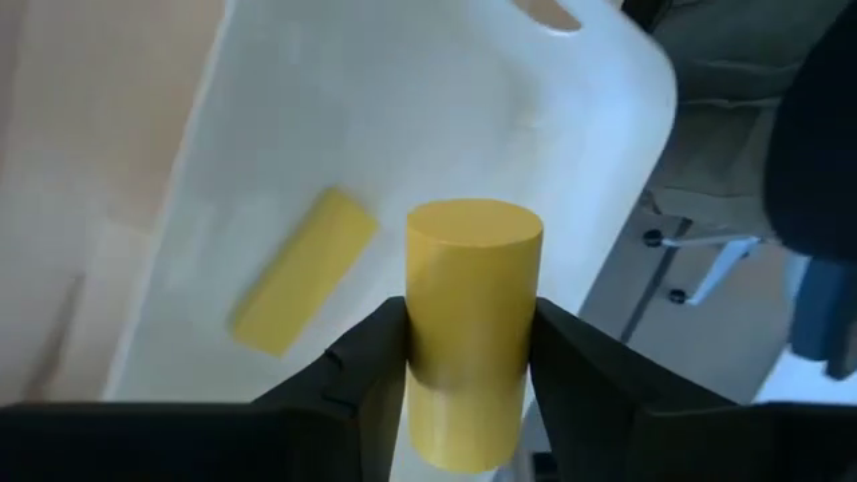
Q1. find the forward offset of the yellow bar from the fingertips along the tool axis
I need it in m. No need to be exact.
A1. 0.09 metres

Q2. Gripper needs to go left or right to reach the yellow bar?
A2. Left

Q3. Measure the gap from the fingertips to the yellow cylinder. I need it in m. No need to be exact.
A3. 0.02 metres

